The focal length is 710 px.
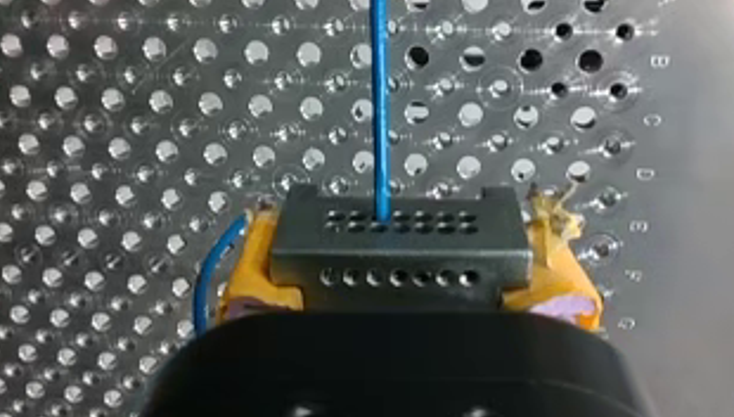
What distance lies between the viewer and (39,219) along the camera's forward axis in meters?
0.315

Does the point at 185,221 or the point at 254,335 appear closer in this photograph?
the point at 254,335

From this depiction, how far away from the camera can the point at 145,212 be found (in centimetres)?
30.9

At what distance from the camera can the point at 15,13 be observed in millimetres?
282

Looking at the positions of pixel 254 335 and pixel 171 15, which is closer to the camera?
pixel 254 335

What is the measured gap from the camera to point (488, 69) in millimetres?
272

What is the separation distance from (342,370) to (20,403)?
332 mm

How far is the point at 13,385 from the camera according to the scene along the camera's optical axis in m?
0.353

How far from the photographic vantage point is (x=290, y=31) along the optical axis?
10.83 inches

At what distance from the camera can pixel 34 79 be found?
291mm

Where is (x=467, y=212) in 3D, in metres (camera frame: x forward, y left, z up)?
(0.131, -0.019, -0.001)

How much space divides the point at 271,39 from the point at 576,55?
11.6 cm

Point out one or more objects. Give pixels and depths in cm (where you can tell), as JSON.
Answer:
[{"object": "dark grey connector", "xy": [394, 242], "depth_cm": 12.2}, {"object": "blue cable", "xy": [377, 55]}]

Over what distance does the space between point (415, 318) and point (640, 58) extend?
204mm

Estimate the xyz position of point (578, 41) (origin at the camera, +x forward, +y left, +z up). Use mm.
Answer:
(261, -79, 62)

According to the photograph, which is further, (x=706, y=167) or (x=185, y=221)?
(x=185, y=221)

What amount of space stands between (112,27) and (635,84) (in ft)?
0.654

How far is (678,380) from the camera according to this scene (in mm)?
297
